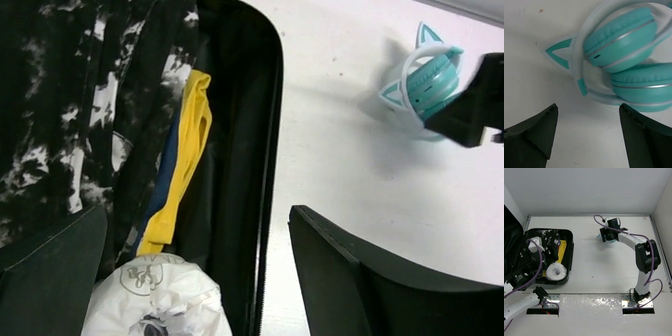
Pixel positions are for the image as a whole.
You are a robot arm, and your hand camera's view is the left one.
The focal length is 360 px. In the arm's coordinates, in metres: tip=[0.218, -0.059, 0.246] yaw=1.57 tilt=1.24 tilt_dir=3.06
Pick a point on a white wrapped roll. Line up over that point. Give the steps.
White wrapped roll: pixel (155, 326)
Spot straight below the gripper: (162, 255)
Gap right in the picture ≈ 0.000 m
Gap up in the picture ≈ -0.054 m
Picture right, in the arm's axes = (cos(yaw), sin(yaw)) = (cos(1.57), sin(1.57)) = (0.001, 1.000)
Picture up, in the arm's axes = (-sin(yaw), cos(yaw)) = (-1.000, 0.001)
Move = gap right × picture right + gap up × picture up = 0.000 × (0.001, 1.000) + (-0.054) × (-1.000, 0.001) = (0.054, 0.000) m
New position = tip + move = (0.218, -0.059) + (0.054, 0.000) = (0.272, -0.059) m
Distance to move = √(0.054² + 0.000²) = 0.054 m
Lined up to begin with (within 0.02 m)? 0.054 ≥ 0.02, so no
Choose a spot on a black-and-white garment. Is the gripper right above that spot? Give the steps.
Black-and-white garment: pixel (14, 103)
Spot straight below the gripper: (162, 255)
Gap right in the picture ≈ -0.118 m
Gap up in the picture ≈ 0.108 m
Picture right, in the arm's axes = (cos(yaw), sin(yaw)) = (cos(1.57), sin(1.57)) = (0.001, 1.000)
Picture up, in the arm's axes = (-sin(yaw), cos(yaw)) = (-1.000, 0.001)
Move = gap right × picture right + gap up × picture up = -0.118 × (0.001, 1.000) + 0.108 × (-1.000, 0.001) = (-0.108, -0.118) m
New position = tip + move = (0.218, -0.059) + (-0.108, -0.118) = (0.110, -0.177) m
Distance to move = √((-0.108)² + (-0.118)²) = 0.160 m
Lined up (within 0.02 m)? 0.160 ≥ 0.02, so no
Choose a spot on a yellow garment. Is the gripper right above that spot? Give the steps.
Yellow garment: pixel (185, 159)
Spot straight below the gripper: (162, 255)
Gap right in the picture ≈ 0.027 m
Gap up in the picture ≈ 0.110 m
Picture right, in the arm's axes = (cos(yaw), sin(yaw)) = (cos(1.57), sin(1.57)) = (0.001, 1.000)
Picture up, in the arm's axes = (-sin(yaw), cos(yaw)) = (-1.000, 0.001)
Move = gap right × picture right + gap up × picture up = 0.027 × (0.001, 1.000) + 0.110 × (-1.000, 0.001) = (-0.110, 0.027) m
New position = tip + move = (0.218, -0.059) + (-0.110, 0.027) = (0.108, -0.032) m
Distance to move = √((-0.110)² + 0.027²) = 0.113 m
Lined up (within 0.02 m)? 0.113 ≥ 0.02, so no
